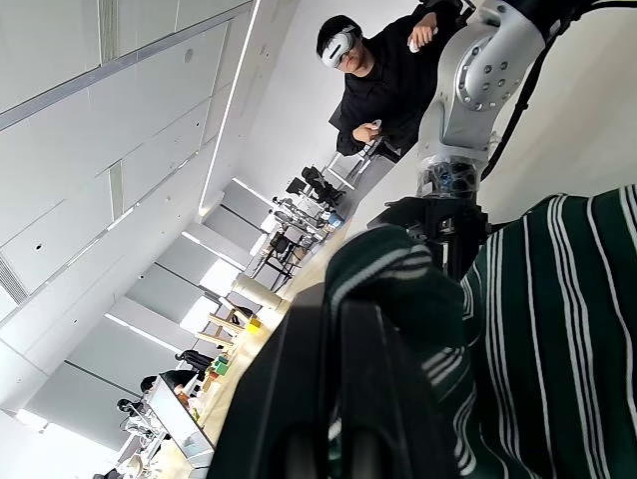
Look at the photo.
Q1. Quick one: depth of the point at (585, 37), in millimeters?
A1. Estimated at 396 mm.

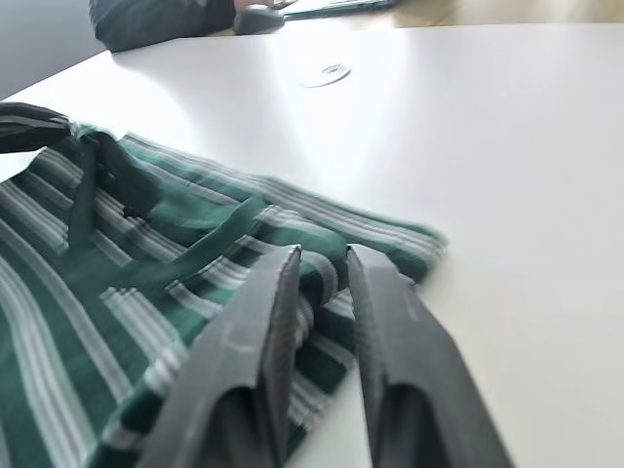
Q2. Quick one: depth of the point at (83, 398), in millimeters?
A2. Estimated at 138 mm.

